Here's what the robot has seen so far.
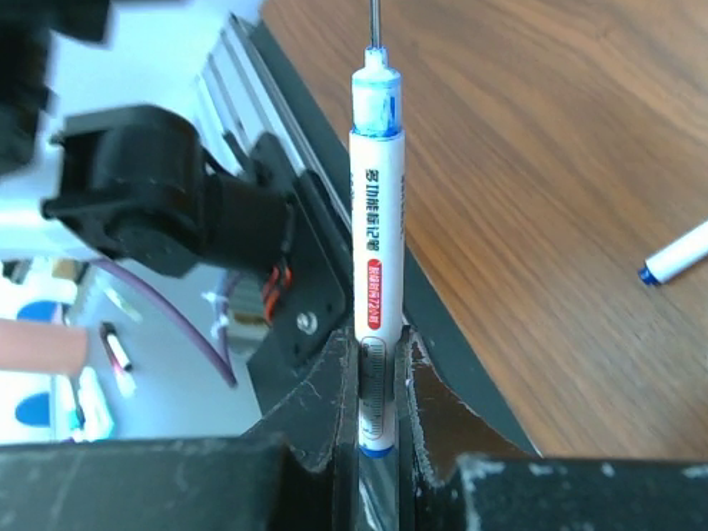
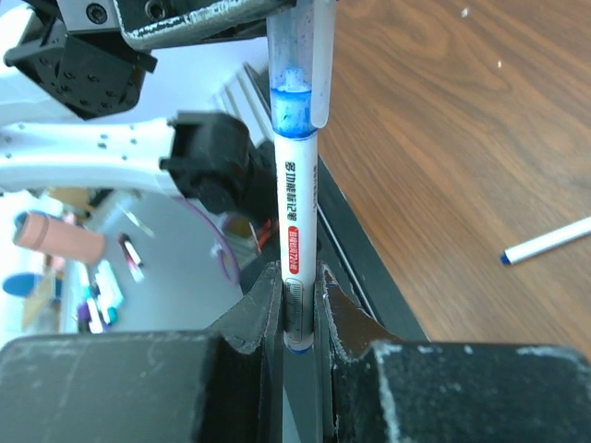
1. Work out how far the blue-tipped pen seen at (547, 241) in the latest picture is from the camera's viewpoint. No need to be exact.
The photo places the blue-tipped pen seen at (547, 241) in the latest picture at a depth of 0.26 m.
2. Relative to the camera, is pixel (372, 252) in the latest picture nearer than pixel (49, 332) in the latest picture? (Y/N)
Y
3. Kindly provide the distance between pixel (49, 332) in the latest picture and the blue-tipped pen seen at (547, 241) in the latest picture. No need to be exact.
distance from pixel (49, 332) in the latest picture to the blue-tipped pen seen at (547, 241) in the latest picture is roughly 2.40 m
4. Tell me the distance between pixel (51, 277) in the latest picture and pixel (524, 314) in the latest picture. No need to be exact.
Taking depth into account, pixel (51, 277) in the latest picture and pixel (524, 314) in the latest picture are 2.34 m apart.
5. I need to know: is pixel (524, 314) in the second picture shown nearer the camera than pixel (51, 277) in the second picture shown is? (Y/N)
Y
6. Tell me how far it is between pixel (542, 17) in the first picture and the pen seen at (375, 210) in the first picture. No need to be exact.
Pixel (542, 17) in the first picture and the pen seen at (375, 210) in the first picture are 0.22 m apart.
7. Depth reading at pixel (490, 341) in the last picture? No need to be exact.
Relative to the camera, pixel (490, 341) in the last picture sits at a depth of 0.27 m.
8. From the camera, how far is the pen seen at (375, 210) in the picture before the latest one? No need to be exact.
Seen from the camera, the pen seen at (375, 210) in the picture before the latest one lies at a depth of 0.12 m.
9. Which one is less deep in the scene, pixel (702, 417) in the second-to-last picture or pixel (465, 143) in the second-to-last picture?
Weighing pixel (702, 417) in the second-to-last picture against pixel (465, 143) in the second-to-last picture for camera distance, the nearer is pixel (702, 417) in the second-to-last picture.
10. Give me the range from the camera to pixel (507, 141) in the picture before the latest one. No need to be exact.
From where the picture was taken, pixel (507, 141) in the picture before the latest one is about 0.28 m away.
